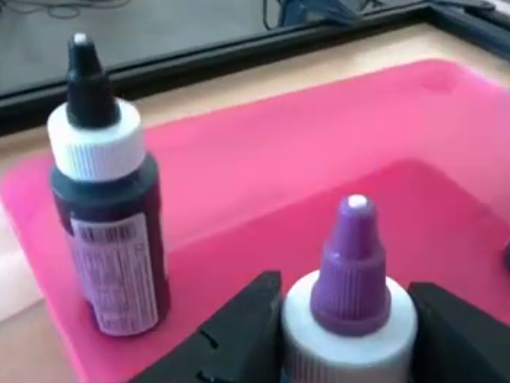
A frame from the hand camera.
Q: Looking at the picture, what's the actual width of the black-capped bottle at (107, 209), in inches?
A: Looks like 1.3in.
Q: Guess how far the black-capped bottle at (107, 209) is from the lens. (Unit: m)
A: The depth is 0.149m.
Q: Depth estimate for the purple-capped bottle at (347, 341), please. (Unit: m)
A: About 0.086m from the camera.
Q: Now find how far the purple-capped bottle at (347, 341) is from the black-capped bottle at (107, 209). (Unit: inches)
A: Just about 3.9in.
